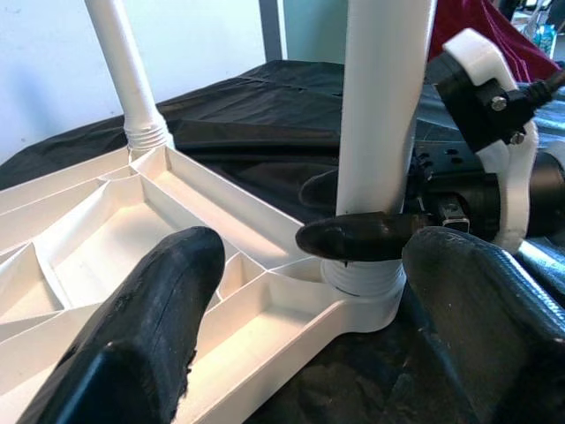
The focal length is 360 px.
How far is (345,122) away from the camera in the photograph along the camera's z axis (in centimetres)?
17.3

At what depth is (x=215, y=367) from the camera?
0.638 feet

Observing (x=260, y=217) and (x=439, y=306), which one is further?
(x=260, y=217)

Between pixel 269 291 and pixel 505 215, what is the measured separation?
0.446 ft

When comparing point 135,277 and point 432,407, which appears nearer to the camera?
point 135,277

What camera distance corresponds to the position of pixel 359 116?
165 mm

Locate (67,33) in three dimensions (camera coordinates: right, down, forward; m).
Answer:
(-0.303, -0.248, 0.501)

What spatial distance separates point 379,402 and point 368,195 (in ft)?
0.34

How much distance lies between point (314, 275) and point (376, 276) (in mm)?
48

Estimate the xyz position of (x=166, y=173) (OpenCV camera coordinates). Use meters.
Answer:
(-0.132, -0.042, 0.400)

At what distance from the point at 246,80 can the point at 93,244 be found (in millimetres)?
501

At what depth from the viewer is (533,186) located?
0.17 metres

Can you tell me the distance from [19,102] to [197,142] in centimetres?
26.1

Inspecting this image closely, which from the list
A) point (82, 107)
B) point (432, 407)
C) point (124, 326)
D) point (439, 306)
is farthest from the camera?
point (82, 107)

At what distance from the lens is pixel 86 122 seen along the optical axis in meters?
0.55

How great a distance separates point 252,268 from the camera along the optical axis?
9.42 inches

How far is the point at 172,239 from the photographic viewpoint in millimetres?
85

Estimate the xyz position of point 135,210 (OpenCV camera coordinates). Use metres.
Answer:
(-0.137, -0.001, 0.328)

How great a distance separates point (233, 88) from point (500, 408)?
66.6cm

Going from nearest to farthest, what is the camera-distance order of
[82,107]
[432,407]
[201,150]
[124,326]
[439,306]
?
[124,326] → [439,306] → [432,407] → [201,150] → [82,107]

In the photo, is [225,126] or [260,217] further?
[225,126]

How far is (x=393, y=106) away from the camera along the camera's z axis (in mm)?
158

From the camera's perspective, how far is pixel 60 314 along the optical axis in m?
0.20
